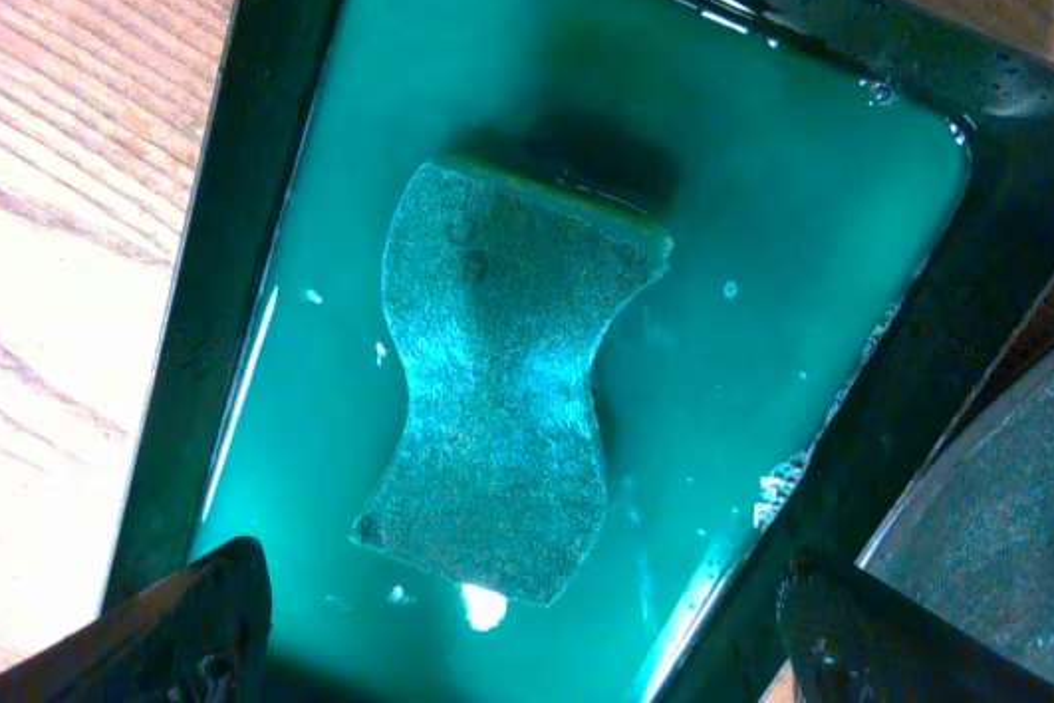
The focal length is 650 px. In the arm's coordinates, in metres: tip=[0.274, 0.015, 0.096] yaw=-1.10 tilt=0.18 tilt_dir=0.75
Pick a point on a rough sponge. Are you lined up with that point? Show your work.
Rough sponge: at (523, 259)
Spot straight below the gripper: (535, 389)
Error right in the image ≈ -0.005 m
Error up in the image ≈ 0.035 m
Image right, in the arm's axes = (cos(yaw), sin(yaw)) = (cos(-1.10), sin(-1.10)) = (0.454, -0.891)
Image up, in the arm's axes = (-sin(yaw), cos(yaw)) = (0.891, 0.454)
Move = error right × image right + error up × image up = -0.005 × (0.454, -0.891) + 0.035 × (0.891, 0.454) = (0.029, 0.020) m
Goal = tip + move = (0.274, 0.015) + (0.029, 0.020) = (0.303, 0.035) m
Length of the move = √(0.029² + 0.020²) = 0.035 m
Lined up (within 0.02 m)? 0.035 ≥ 0.02, so no
